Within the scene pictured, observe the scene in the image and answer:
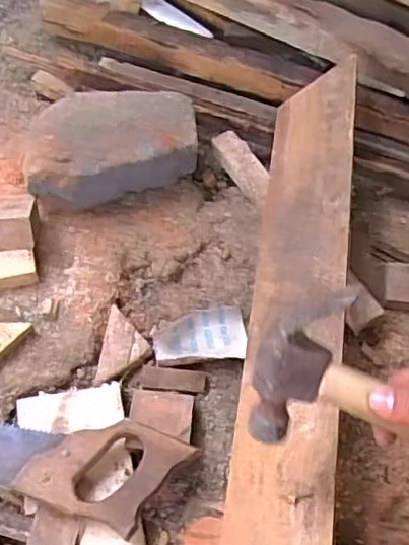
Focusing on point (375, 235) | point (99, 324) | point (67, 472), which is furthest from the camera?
point (375, 235)

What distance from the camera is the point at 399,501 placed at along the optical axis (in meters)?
0.567

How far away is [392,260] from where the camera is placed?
0.719 m

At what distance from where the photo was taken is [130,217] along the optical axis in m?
0.739

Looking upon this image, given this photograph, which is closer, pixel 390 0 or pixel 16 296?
pixel 16 296

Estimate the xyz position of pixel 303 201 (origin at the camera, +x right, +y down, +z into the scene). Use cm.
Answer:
(10.3, -7.4, 65.0)

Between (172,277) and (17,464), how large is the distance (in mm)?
259

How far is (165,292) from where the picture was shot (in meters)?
0.704

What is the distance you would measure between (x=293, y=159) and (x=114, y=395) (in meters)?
0.315

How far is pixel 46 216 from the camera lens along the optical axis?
724 millimetres

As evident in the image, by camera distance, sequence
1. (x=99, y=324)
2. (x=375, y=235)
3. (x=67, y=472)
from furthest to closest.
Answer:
(x=375, y=235)
(x=99, y=324)
(x=67, y=472)

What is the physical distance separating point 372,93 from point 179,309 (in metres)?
0.381

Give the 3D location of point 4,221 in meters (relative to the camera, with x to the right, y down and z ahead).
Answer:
(-0.213, -0.054, 0.660)

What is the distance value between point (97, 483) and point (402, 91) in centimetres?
59.5

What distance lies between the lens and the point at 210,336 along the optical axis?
0.669m

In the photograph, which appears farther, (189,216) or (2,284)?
(189,216)

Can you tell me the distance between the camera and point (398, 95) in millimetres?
806

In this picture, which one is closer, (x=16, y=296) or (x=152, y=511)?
(x=152, y=511)

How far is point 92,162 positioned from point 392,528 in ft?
1.548

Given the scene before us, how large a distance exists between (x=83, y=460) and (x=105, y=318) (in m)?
0.165

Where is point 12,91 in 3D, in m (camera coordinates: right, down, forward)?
(-0.267, -0.251, 0.866)

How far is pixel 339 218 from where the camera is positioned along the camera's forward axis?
2.058ft

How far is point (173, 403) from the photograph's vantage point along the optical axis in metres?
0.613
